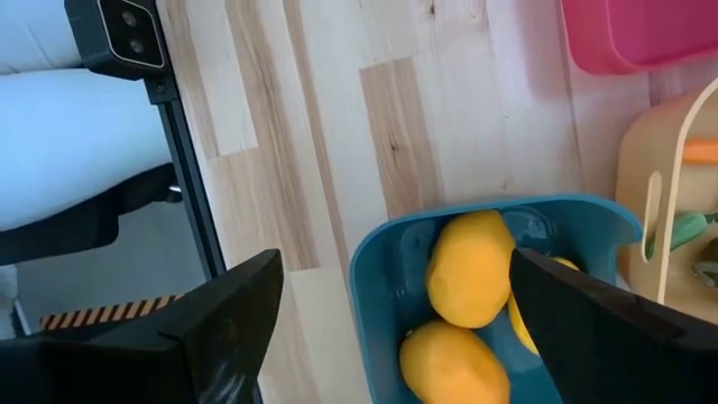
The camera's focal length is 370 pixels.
From the end effector fingertips to the teal bin at (x=572, y=226) it is 0.162 m.
